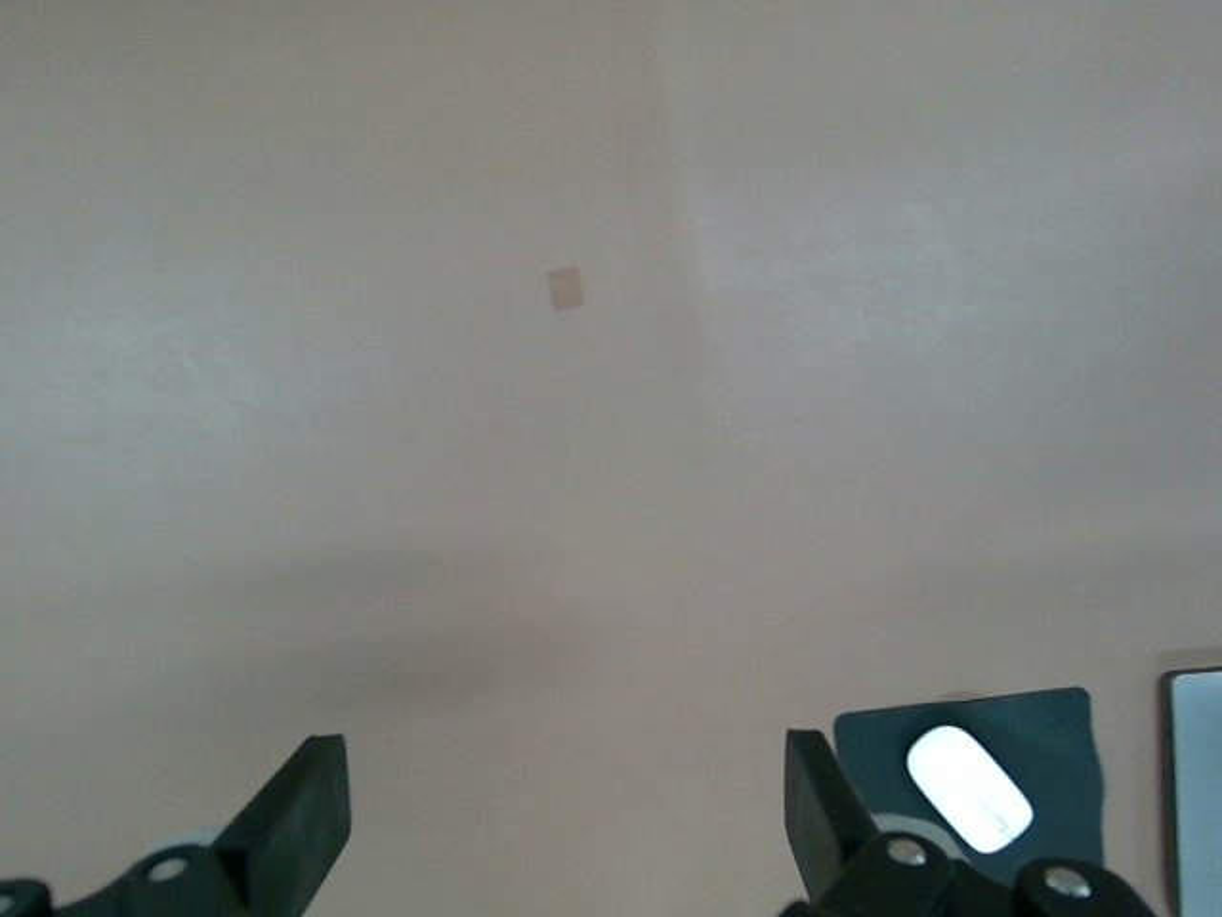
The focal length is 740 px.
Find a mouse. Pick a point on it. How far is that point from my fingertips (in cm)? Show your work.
Where the fingertips would meet: at (570, 746), depth: about 16.4 cm
Mouse: at (969, 789), depth: about 56.9 cm
Ahead = object depth - fingertip depth = 56.9 - 16.4 = 40.5 cm
Right of the fingertips: about 28.3 cm
Down from the fingertips: about 18.8 cm
Straight-line distance = sqrt(ahead^2 + right^2 + down^2) = sqrt(40.5^2 + 28.3^2 + 18.8^2) = 52.9 cm
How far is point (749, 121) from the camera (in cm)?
55.0
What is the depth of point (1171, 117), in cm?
54.9
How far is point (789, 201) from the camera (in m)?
0.56
